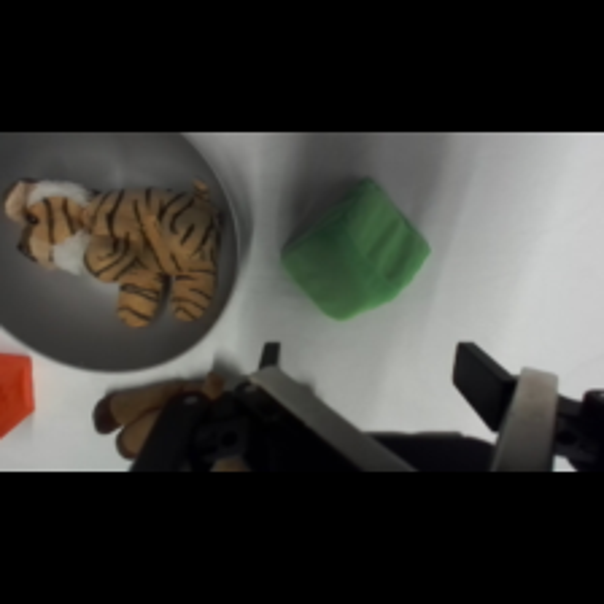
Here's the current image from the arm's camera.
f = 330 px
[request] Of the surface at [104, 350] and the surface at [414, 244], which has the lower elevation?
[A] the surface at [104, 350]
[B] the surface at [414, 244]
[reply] B
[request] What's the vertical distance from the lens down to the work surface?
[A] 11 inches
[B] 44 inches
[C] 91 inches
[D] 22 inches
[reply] A
